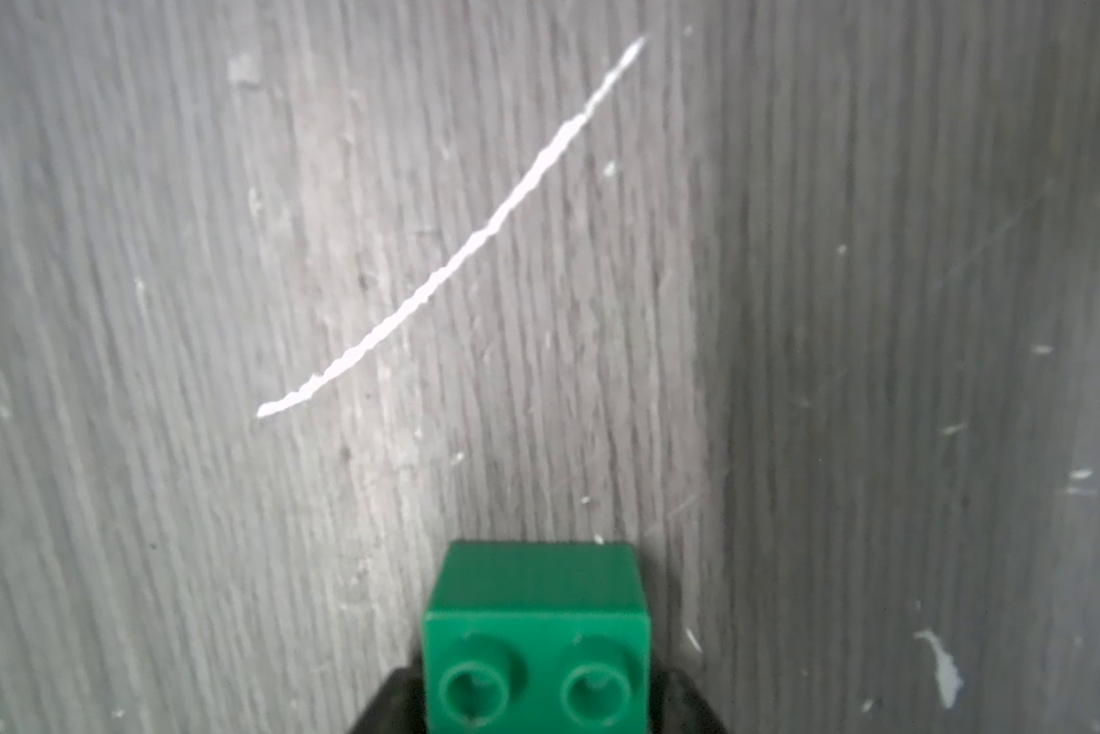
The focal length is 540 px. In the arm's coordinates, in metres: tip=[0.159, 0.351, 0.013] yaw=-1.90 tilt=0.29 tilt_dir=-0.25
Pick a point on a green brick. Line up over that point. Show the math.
Green brick: pixel (537, 610)
Going straight down, the gripper lands at: (551, 694)
Gap right in the image ≈ -0.002 m
Gap up in the image ≈ 0.025 m
Image right, in the arm's axes = (cos(yaw), sin(yaw)) = (cos(-1.90), sin(-1.90)) = (-0.323, -0.946)
Image up, in the arm's axes = (-sin(yaw), cos(yaw)) = (0.946, -0.323)
Move = gap right · image right + gap up · image up = -0.002 · (-0.323, -0.946) + 0.025 · (0.946, -0.323) = (0.024, -0.006) m
Goal = tip + move = (0.159, 0.351) + (0.024, -0.006) = (0.183, 0.345) m
Distance to move = √(0.024² + (-0.006)²) = 0.025 m
Already lined up (within 0.02 m)? 0.025 ≥ 0.02, so no
